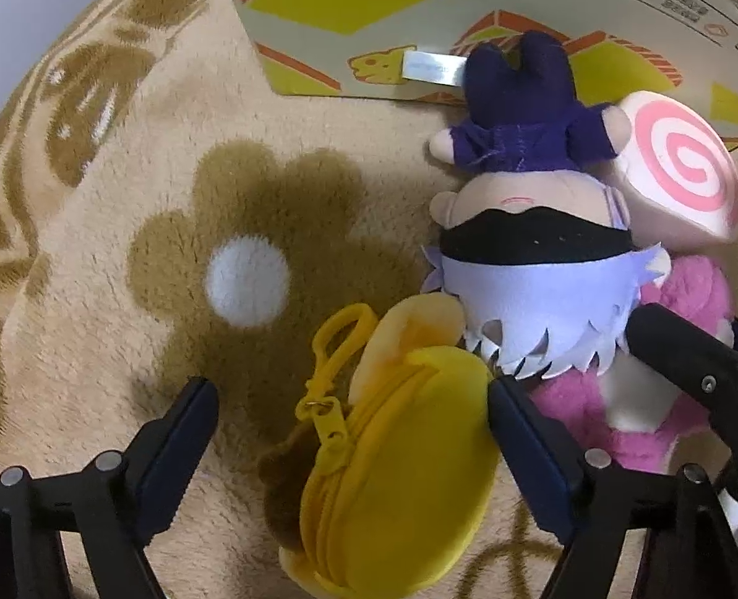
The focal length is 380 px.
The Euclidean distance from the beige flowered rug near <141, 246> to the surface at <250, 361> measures 6.9 cm.
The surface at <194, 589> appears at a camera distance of 12.1 cm.
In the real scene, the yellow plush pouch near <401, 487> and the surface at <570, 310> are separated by 6.8 cm, point to point.
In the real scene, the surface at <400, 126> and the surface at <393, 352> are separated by 10.0 cm, point to point.
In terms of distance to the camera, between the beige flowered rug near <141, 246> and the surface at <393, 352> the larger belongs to the beige flowered rug near <141, 246>.
